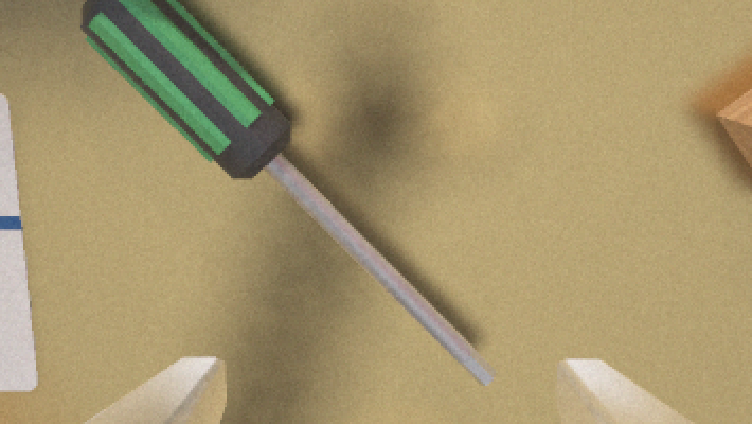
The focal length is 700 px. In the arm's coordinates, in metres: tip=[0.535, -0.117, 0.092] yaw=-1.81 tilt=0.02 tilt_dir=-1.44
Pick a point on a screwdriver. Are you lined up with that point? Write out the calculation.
Screwdriver: at (231, 121)
Where the gripper would land: (387, 228)
Error right in the image: about -0.038 m
Error up in the image: about 0.033 m
Image right, in the arm's axes = (cos(yaw), sin(yaw)) = (cos(-1.81), sin(-1.81)) = (-0.237, -0.972)
Image up, in the arm's axes = (-sin(yaw), cos(yaw)) = (0.972, -0.237)
Move = error right * image right + error up * image up = -0.038 * (-0.237, -0.972) + 0.033 * (0.972, -0.237) = (0.041, 0.029) m
Target = tip + move = (0.535, -0.117) + (0.041, 0.029) = (0.576, -0.088) m
Distance to move = sqrt(0.041^2 + 0.029^2) = 0.050 m
Lined up (within 0.02 m)? 0.050 >= 0.02, so no
